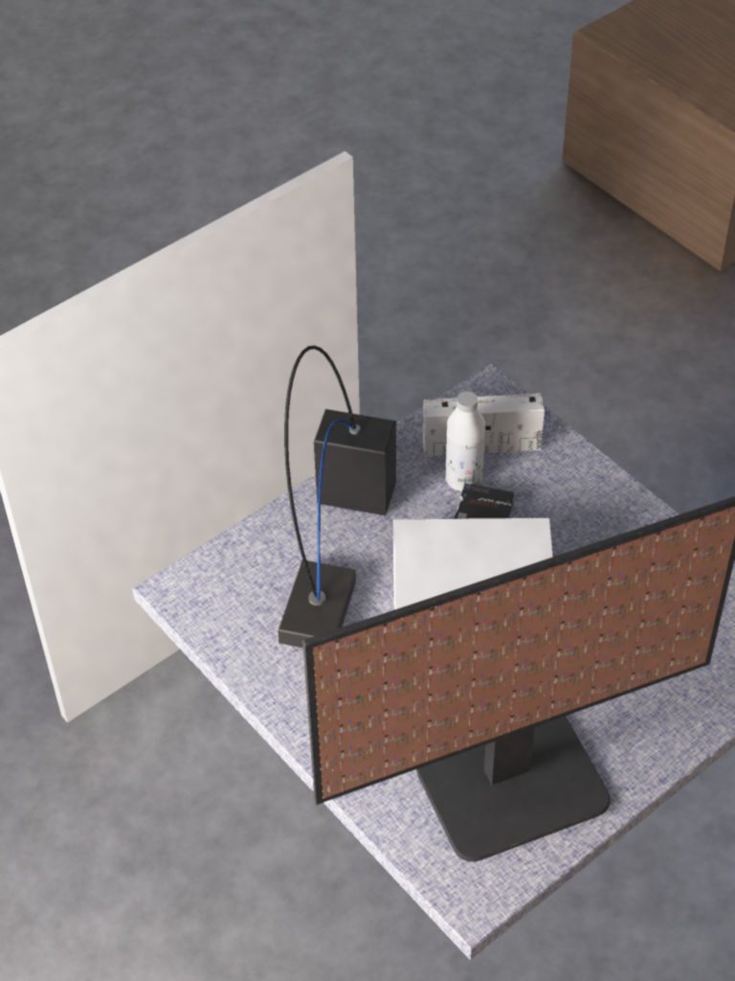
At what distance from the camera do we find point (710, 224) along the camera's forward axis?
13.074 feet

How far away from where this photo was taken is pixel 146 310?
2721mm

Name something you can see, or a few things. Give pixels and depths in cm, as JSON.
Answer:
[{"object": "monitor", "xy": [515, 678], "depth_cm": 207.8}, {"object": "box", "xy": [501, 418], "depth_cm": 260.3}]

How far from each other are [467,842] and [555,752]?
0.180 metres

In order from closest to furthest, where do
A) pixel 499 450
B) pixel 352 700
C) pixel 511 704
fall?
1. pixel 352 700
2. pixel 511 704
3. pixel 499 450

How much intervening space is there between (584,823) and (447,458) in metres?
0.609

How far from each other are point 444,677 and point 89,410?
98.9 cm

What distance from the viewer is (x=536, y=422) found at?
2616mm

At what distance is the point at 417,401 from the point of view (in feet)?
12.440

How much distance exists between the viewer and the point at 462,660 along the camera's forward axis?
2003 mm

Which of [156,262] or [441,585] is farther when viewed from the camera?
[156,262]

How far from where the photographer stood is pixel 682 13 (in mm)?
4059

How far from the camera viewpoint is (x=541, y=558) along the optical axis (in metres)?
2.421

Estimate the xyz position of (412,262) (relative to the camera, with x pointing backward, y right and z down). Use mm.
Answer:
(-4084, 105, -537)

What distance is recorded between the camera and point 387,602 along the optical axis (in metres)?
2.481

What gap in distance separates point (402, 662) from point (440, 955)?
3.825 feet

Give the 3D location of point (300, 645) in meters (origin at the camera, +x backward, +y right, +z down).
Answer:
(-2.425, -0.094, 0.216)
